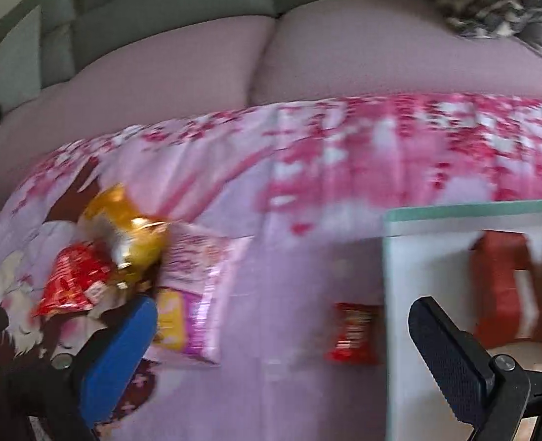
The surface at (392, 322) is how far from the camera? Use a full sentence.

The surface at (392, 322) appears at a camera distance of 0.152 m.

Please report the distance between the lens and the surface at (180, 336). Use a full sentence.

The surface at (180, 336) has a depth from the camera of 0.171 m.

the depth at the surface at (245, 425)? Use a full sentence.

Relative to the camera, the surface at (245, 425) sits at a depth of 0.154 m.

which one closer to camera, the surface at (186, 254) or the surface at (346, 335)? Use a full sentence.

Of the surface at (186, 254) and the surface at (346, 335), the one in front from the camera's view is the surface at (346, 335).

How far does the camera sit from the surface at (444, 6)? Use a full sentence.

The camera's distance to the surface at (444, 6) comes out to 0.387 m.

The surface at (186, 254) to the surface at (180, 336), how far? Reply in plain English.

Straight-line distance, the surface at (186, 254) to the surface at (180, 336): 0.056 m.

Find the depth of the surface at (465, 392). Use a full sentence.

The camera's distance to the surface at (465, 392) comes out to 0.060 m.

How far off is the surface at (465, 392) from the surface at (245, 425)? Use a full sentence.

The real-world distance between the surface at (245, 425) and the surface at (465, 392) is approximately 0.139 m.

